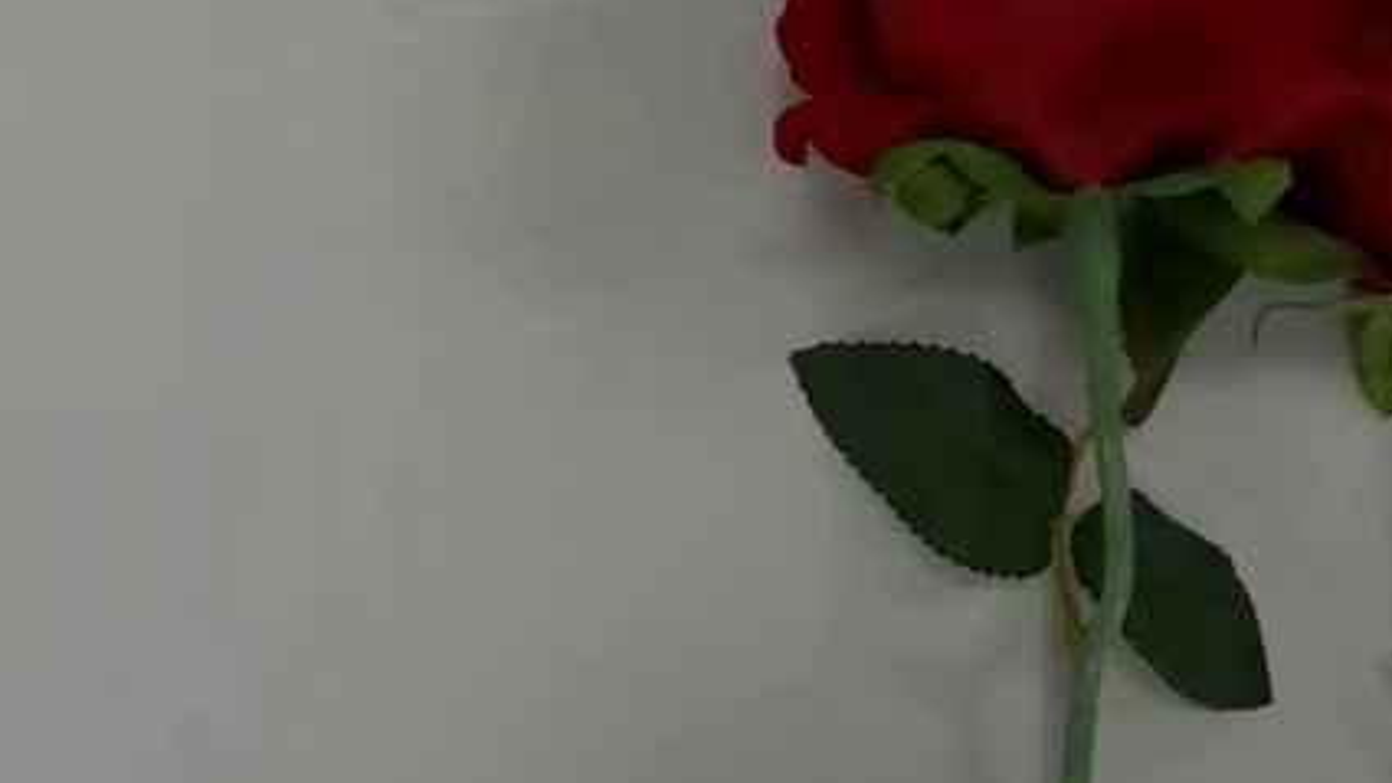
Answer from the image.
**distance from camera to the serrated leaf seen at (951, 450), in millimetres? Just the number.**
225

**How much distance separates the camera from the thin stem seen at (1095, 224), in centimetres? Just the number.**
19

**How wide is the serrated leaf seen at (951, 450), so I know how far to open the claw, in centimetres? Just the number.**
3

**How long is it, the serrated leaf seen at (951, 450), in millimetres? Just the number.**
51

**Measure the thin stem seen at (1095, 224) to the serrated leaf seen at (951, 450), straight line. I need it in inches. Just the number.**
2

